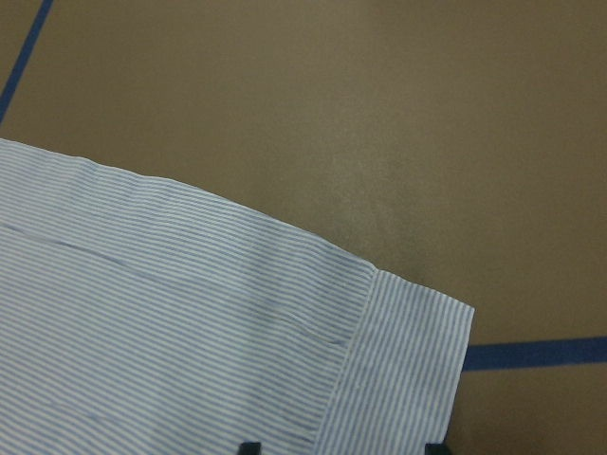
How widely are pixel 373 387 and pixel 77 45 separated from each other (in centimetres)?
30.3

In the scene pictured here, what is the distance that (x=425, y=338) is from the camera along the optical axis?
182 mm

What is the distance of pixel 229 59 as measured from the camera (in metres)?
0.282

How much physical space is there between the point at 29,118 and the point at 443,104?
255mm

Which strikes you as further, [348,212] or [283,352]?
[348,212]

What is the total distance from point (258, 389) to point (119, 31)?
0.884 feet

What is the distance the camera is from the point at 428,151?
0.226 meters

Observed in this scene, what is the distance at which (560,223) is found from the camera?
19.8 cm

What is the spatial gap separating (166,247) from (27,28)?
24.1cm

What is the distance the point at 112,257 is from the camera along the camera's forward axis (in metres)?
0.221

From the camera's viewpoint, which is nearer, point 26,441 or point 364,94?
point 26,441

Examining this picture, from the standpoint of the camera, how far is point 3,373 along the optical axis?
19.9 centimetres

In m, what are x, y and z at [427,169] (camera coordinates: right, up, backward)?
(0.062, 0.029, -0.221)

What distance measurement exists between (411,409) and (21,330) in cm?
18.2

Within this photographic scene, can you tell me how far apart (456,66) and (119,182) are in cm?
20.3

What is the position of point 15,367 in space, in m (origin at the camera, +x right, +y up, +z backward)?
(-0.132, -0.065, -0.200)

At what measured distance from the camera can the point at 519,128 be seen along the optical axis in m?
0.225

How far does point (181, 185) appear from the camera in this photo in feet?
0.780

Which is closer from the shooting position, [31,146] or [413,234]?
[413,234]

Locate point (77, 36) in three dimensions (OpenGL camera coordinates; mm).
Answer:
(-165, 137, -316)

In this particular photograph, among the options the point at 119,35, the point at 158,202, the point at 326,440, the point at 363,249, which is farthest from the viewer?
the point at 119,35

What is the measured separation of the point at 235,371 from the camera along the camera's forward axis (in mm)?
185

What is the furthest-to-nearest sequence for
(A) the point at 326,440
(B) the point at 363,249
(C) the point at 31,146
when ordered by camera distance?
(C) the point at 31,146 → (B) the point at 363,249 → (A) the point at 326,440
